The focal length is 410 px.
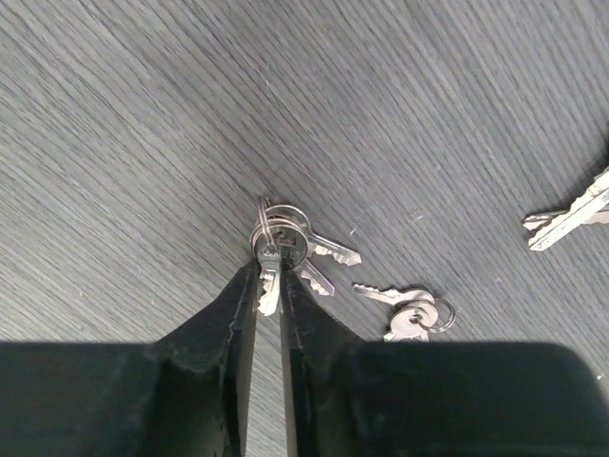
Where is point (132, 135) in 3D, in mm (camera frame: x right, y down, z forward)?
(-54, -29, 125)

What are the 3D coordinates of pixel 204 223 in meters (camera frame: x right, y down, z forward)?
(-0.035, -0.002, 0.140)

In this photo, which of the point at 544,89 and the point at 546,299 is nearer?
the point at 544,89

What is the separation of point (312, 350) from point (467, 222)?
95 millimetres

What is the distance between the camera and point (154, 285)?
0.488ft

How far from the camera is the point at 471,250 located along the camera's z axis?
0.154 m

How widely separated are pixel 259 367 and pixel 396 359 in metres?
0.146

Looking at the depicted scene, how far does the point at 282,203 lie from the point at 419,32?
2.57 inches

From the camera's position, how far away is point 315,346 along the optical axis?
0.257 feet

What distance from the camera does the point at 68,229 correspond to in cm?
13.6

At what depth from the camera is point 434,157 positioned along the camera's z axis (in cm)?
13.7

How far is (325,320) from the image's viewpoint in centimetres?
9.5

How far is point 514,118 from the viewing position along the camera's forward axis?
0.134 meters

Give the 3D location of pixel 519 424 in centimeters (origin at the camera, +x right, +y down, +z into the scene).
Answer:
(1.6, 1.5, 3.2)

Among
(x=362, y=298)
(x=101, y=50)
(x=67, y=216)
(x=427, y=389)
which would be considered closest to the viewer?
(x=427, y=389)

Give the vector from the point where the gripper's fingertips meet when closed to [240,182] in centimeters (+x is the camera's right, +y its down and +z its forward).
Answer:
(-0.8, -3.3, -1.4)

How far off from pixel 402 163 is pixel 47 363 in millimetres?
122

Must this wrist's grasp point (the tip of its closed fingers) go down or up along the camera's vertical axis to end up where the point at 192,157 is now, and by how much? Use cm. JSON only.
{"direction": "up", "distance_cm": 4.0}

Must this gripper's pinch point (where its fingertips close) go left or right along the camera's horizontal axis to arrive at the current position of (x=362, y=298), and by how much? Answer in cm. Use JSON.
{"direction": "right", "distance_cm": 3.6}

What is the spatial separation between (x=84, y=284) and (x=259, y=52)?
4.04 inches

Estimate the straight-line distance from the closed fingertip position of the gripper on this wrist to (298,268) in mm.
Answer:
12

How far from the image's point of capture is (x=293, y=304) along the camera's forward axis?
0.105m

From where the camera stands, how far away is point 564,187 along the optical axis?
0.481ft

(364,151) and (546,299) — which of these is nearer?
(364,151)

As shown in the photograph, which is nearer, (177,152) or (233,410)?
(233,410)

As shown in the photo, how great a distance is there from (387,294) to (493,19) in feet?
0.313

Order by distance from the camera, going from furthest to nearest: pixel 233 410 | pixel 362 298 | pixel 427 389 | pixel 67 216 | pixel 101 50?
pixel 362 298
pixel 67 216
pixel 101 50
pixel 233 410
pixel 427 389
